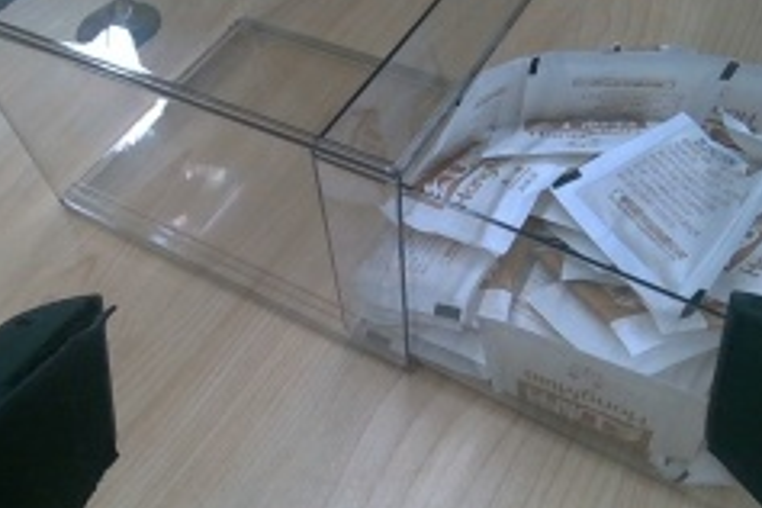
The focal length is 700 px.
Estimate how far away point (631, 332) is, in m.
0.203
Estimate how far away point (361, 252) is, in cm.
21.6
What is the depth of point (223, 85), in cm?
36.9
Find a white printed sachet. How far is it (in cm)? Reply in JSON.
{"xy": [663, 200], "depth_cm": 20.7}
